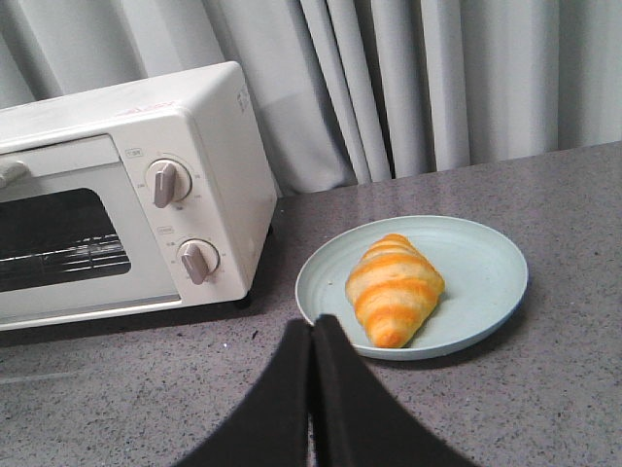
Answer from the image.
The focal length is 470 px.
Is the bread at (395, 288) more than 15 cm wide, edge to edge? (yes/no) No
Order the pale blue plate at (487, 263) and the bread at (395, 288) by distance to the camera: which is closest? The bread
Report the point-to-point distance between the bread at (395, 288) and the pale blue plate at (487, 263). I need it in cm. 11.2 cm
